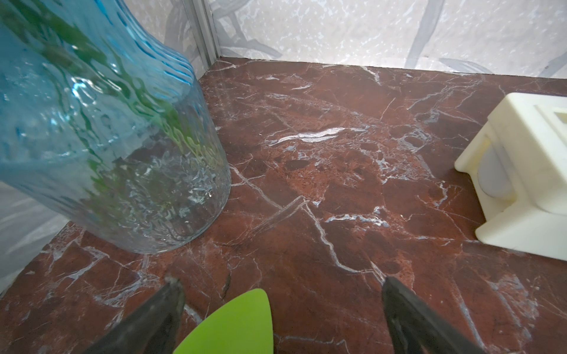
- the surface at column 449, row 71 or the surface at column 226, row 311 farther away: The surface at column 449, row 71.
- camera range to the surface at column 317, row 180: 0.211 metres.
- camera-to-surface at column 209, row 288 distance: 0.155 metres.
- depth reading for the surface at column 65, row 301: 0.155 metres.
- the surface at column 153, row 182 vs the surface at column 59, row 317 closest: The surface at column 153, row 182.
